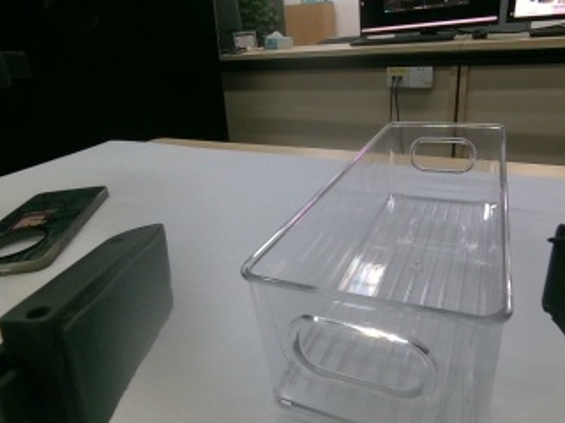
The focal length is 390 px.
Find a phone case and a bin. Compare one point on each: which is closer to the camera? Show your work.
Phone case: at (25, 231), depth ≈ 34.7 cm
Bin: at (398, 256), depth ≈ 29.0 cm
Depths: 29.0 < 34.7
Closer to the camera: bin
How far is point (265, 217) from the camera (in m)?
0.36
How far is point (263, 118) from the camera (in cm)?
179.5
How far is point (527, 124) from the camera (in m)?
1.40
